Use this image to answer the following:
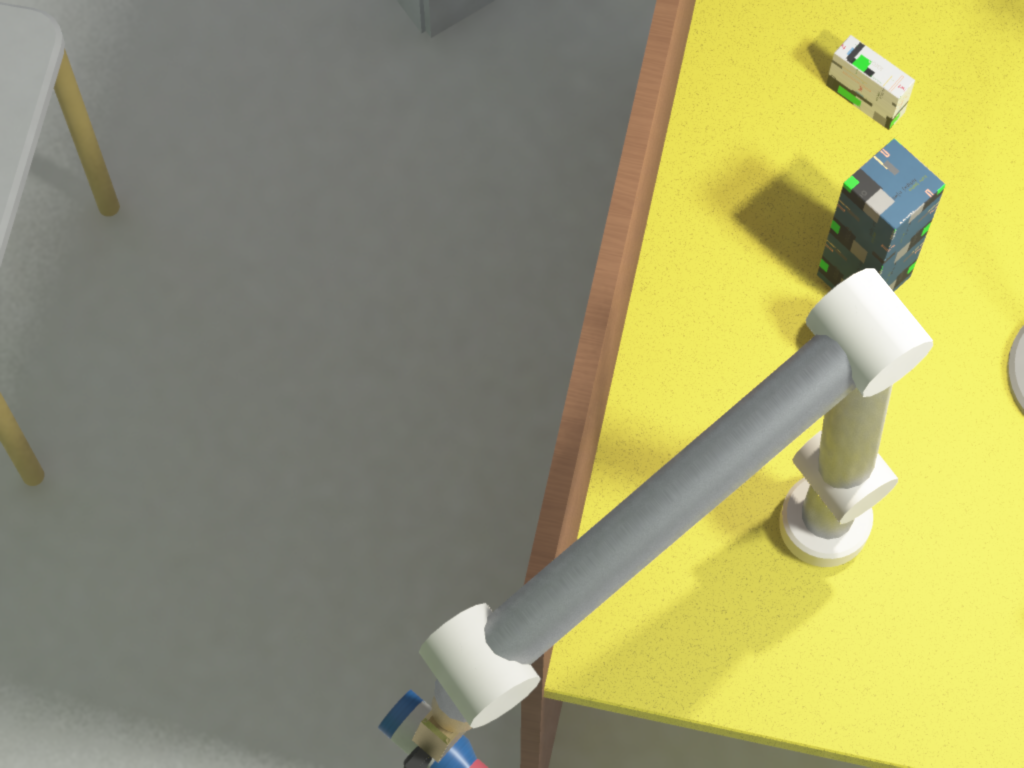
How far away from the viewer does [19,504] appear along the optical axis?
9.859ft

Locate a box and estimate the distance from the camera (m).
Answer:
[869,82], 2.454 m

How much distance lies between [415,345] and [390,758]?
0.537 m

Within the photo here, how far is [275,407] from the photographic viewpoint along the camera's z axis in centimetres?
305.2

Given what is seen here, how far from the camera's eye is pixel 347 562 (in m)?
2.977

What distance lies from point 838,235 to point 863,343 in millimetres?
548

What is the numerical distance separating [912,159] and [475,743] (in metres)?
1.001

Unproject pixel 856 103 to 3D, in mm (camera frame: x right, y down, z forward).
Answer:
(359, -292, 2506)

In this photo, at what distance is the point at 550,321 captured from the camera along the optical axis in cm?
309.5

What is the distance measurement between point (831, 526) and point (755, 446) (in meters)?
0.462

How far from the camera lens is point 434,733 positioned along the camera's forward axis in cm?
199.3

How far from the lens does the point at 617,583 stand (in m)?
1.860

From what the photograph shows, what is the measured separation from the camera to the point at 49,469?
118.97 inches

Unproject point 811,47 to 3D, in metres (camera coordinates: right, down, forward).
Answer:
(0.317, -0.356, 2.540)

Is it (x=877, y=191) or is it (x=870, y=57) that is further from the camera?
(x=870, y=57)

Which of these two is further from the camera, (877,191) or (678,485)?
(877,191)

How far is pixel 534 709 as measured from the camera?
232.5 cm

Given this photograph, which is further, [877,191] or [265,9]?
[265,9]
